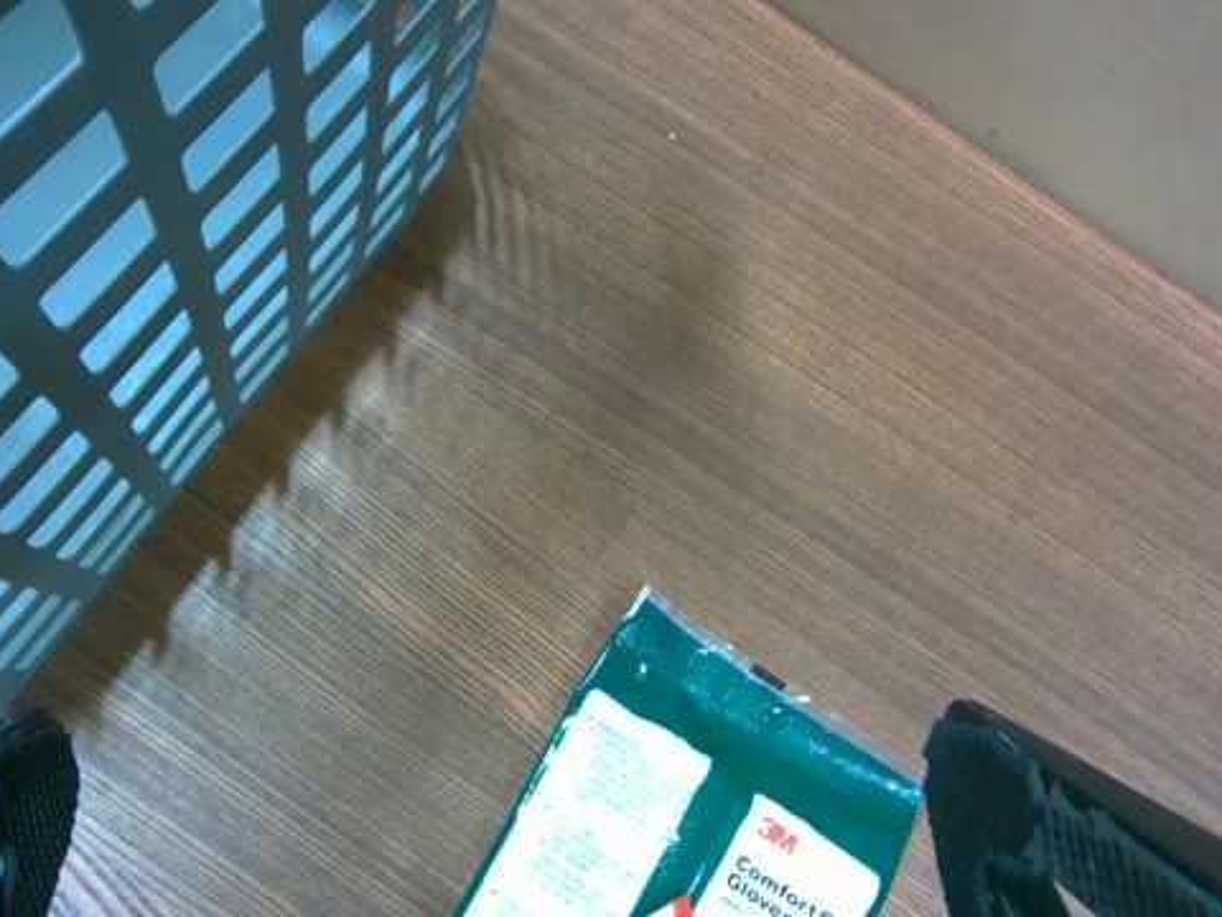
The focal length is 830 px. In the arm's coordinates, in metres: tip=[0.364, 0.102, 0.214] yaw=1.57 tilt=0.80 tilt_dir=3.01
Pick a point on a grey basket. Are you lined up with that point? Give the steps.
Grey basket: pixel (49, 202)
Spot straight below the gripper: (424, 746)
Offset right in the image ≈ -0.070 m
Offset up in the image ≈ 0.080 m
Image right, in the arm's axes = (cos(yaw), sin(yaw)) = (cos(1.57), sin(1.57)) = (0.001, 1.000)
Image up, in the arm's axes = (-sin(yaw), cos(yaw)) = (-1.000, 0.001)
Move = offset right · image right + offset up · image up = -0.070 · (0.001, 1.000) + 0.080 · (-1.000, 0.001) = (-0.080, -0.070) m
Goal = tip + move = (0.364, 0.102) + (-0.080, -0.070) = (0.284, 0.032) m
Length of the move = √((-0.080)² + (-0.070)²) = 0.106 m
Lined up (within 0.02 m)? 0.106 ≥ 0.02, so no
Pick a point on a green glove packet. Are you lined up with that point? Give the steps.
Green glove packet: pixel (703, 806)
Spot straight below the gripper: (424, 746)
Offset right in the image ≈ 0.101 m
Offset up in the image ≈ -0.021 m
Image right, in the arm's axes = (cos(yaw), sin(yaw)) = (cos(1.57), sin(1.57)) = (0.001, 1.000)
Image up, in the arm's axes = (-sin(yaw), cos(yaw)) = (-1.000, 0.001)
Move = offset right · image right + offset up · image up = 0.101 · (0.001, 1.000) + (-0.021) · (-1.000, 0.001) = (0.021, 0.101) m
Goal = tip + move = (0.364, 0.102) + (0.021, 0.101) = (0.385, 0.203) m
Length of the move = √(0.021² + 0.101²) = 0.103 m
Lined up (within 0.02 m)? 0.103 ≥ 0.02, so no
